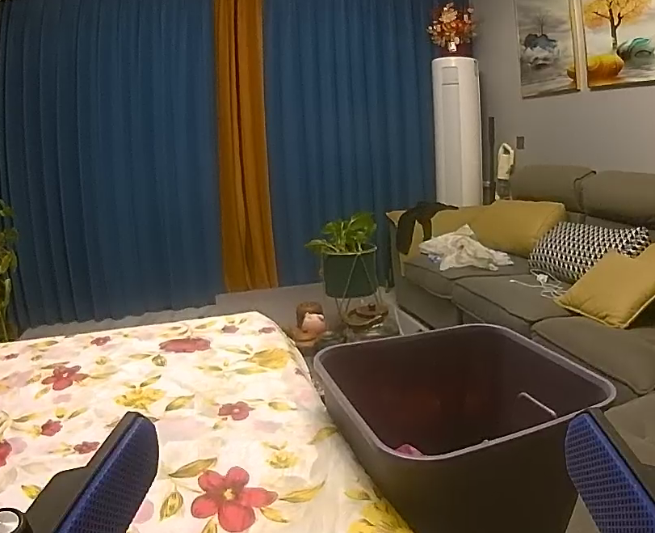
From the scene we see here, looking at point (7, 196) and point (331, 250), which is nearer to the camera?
point (331, 250)

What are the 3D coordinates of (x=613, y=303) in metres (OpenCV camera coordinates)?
(1.048, 0.132, 1.618)

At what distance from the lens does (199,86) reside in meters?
3.203

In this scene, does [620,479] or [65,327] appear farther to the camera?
[65,327]

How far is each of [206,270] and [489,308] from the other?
2.056 metres

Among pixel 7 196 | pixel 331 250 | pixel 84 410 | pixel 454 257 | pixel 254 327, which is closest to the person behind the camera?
pixel 84 410

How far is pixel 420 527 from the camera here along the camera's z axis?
311 millimetres

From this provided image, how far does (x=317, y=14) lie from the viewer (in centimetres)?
331.2

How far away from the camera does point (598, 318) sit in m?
1.644

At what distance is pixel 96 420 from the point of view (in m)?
0.462

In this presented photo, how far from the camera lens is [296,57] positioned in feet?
10.939

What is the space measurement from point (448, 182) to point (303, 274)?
4.105 feet

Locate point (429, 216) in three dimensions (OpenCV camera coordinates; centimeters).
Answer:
(65.2, -32.5, 316.2)

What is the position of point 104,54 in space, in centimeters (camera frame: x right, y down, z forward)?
(-155.4, -145.9, 298.6)

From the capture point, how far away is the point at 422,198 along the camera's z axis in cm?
372.1

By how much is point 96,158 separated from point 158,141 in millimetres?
451

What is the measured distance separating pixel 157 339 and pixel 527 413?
52.2 centimetres

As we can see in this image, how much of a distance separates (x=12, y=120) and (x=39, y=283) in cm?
115.7

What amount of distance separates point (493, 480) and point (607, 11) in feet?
9.323

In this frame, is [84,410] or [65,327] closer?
[84,410]

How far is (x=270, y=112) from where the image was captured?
11.022 ft

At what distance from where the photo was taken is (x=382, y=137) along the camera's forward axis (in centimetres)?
357.4

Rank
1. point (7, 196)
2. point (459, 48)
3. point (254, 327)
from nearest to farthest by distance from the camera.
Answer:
point (254, 327), point (7, 196), point (459, 48)
